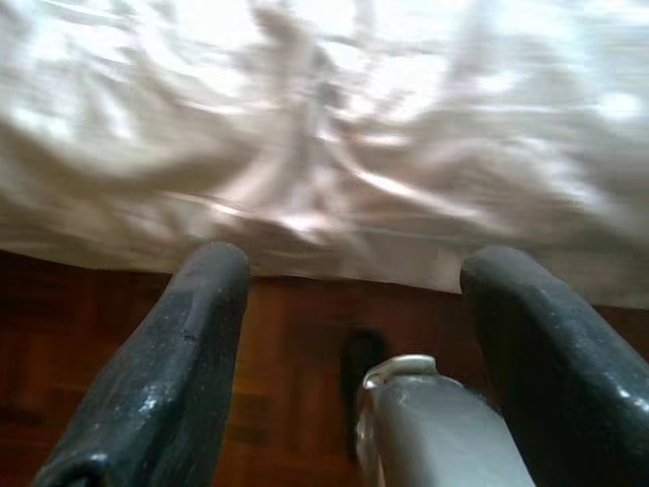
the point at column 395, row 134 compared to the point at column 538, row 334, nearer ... point at column 538, row 334
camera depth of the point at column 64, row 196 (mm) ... 319
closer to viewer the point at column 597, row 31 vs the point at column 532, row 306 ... point at column 532, row 306
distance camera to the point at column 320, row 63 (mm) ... 278
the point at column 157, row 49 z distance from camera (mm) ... 296
